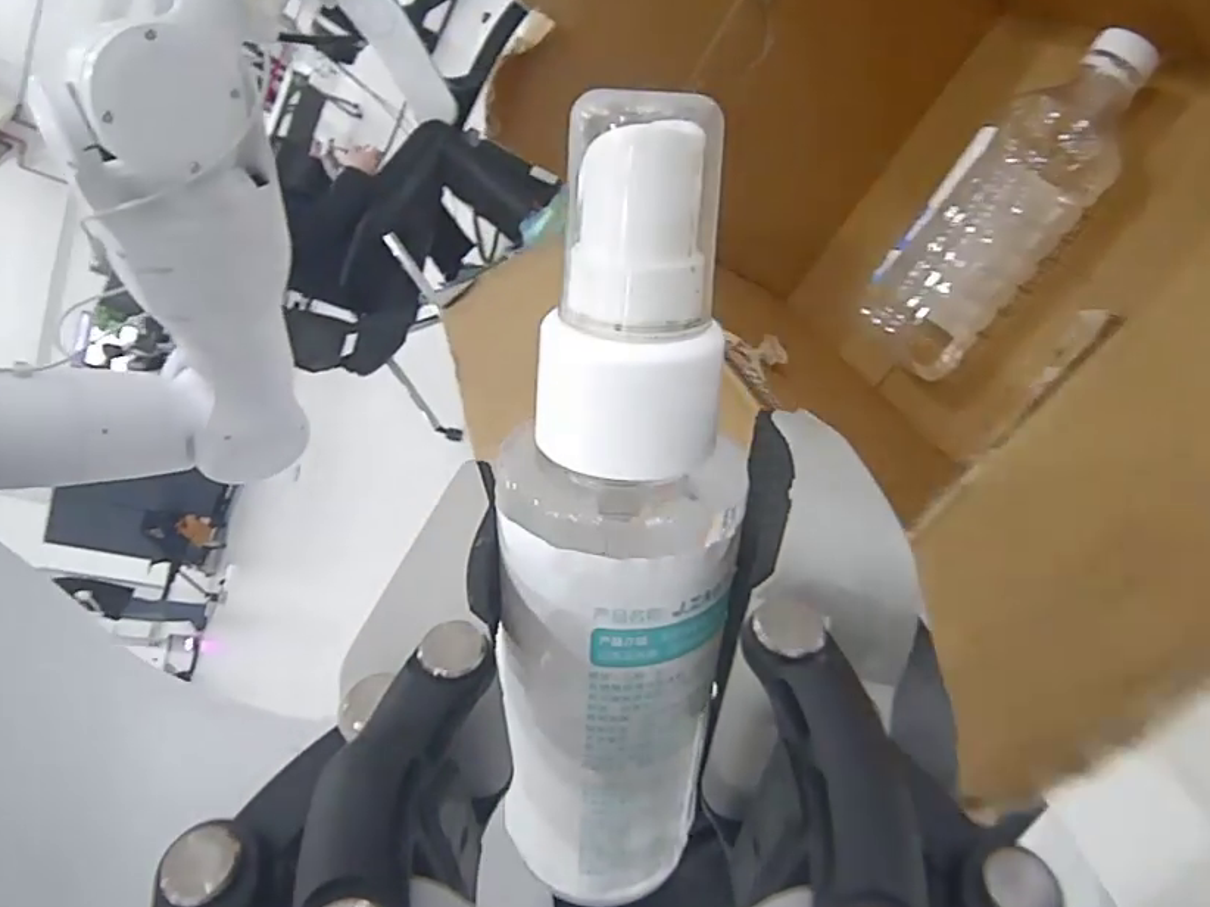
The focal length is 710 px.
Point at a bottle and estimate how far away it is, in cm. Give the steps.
Location: (623, 486)
Edges: (495, 498), (744, 498)
Span in pixels = 744 - 495 = 249 px
Real span ~ 3.5 cm
Depth = focal length * real span / span in pixels = 710 * 3.5 / 249 = 10.0 cm
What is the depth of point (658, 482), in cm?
9.7
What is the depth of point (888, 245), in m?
0.45
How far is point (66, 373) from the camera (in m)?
0.52
